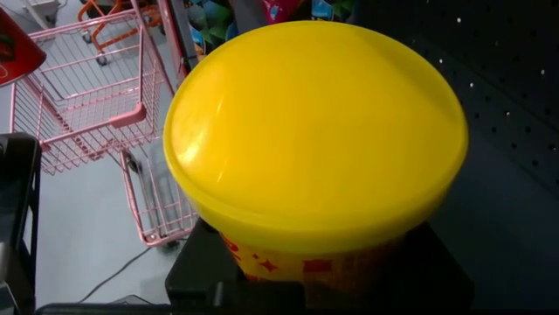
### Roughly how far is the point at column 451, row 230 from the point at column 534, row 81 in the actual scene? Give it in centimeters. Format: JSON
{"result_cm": 15.4}

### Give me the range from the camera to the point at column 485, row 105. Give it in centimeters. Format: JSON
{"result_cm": 31.7}

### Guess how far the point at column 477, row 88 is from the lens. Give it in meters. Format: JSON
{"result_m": 0.319}

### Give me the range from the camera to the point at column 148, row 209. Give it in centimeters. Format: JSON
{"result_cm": 137.6}

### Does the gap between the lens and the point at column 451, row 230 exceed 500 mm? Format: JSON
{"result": false}

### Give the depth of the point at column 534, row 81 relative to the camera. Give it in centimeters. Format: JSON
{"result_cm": 26.0}

